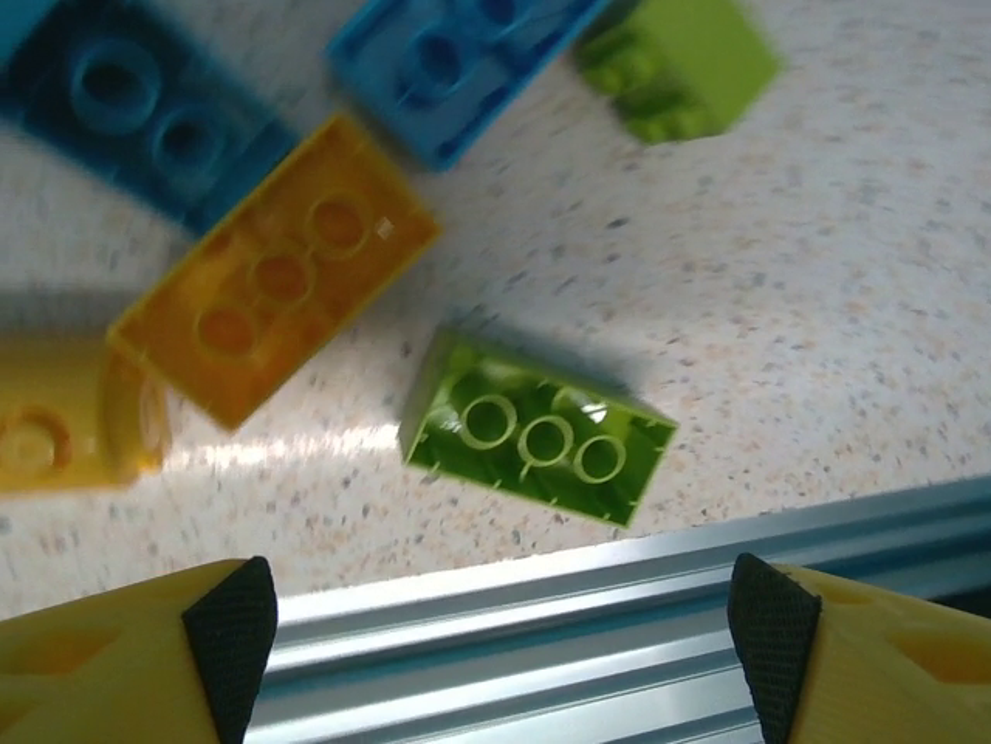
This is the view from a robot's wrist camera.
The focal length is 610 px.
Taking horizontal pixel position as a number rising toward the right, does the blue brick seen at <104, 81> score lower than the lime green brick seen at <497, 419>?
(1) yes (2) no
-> (1) yes
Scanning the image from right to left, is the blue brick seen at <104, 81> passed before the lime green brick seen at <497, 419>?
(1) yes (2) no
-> (2) no
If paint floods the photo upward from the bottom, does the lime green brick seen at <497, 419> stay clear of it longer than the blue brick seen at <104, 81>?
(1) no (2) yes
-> (1) no
